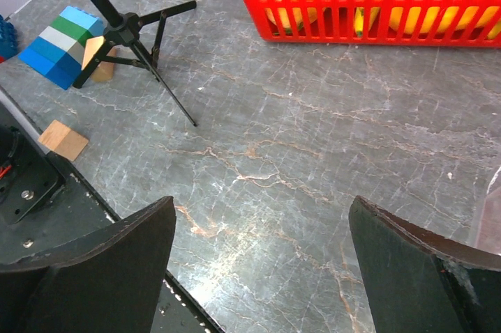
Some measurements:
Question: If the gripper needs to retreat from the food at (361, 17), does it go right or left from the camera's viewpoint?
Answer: Left

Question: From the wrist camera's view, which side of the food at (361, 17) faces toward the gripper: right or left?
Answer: Left

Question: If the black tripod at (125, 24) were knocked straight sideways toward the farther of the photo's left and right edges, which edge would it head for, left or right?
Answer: Right

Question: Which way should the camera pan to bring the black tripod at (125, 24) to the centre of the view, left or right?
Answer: Left

